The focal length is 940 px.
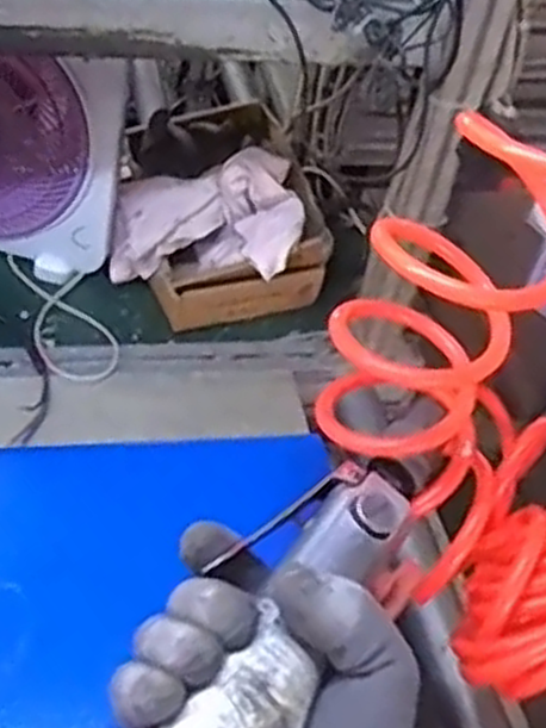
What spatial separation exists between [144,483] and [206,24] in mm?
407

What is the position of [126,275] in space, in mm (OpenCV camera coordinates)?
(-164, -100, 1041)

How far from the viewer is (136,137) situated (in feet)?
3.493

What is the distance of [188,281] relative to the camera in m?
0.999

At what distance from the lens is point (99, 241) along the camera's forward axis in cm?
101.7

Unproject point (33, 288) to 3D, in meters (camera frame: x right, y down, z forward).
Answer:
(-0.267, -0.084, 1.031)

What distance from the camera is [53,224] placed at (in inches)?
39.70

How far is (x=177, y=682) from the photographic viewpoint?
34.8cm

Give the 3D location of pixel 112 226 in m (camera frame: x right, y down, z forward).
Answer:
(-0.178, -0.152, 1.023)

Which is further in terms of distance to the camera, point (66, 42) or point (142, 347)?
point (142, 347)

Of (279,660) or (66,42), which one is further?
(66,42)

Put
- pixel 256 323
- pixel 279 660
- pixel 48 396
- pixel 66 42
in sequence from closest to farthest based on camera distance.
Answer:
pixel 279 660
pixel 66 42
pixel 48 396
pixel 256 323

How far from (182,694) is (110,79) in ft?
2.217

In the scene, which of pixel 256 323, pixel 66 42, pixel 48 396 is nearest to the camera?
pixel 66 42

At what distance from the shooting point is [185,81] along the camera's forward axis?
1864mm

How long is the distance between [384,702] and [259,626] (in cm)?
5.0

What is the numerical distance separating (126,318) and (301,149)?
33.1cm

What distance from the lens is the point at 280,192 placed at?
3.282ft

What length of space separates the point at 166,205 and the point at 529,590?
2.099ft

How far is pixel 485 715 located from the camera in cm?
82.1

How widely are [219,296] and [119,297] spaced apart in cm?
12.1

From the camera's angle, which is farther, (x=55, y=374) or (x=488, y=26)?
(x=55, y=374)

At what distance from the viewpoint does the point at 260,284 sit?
101.1cm
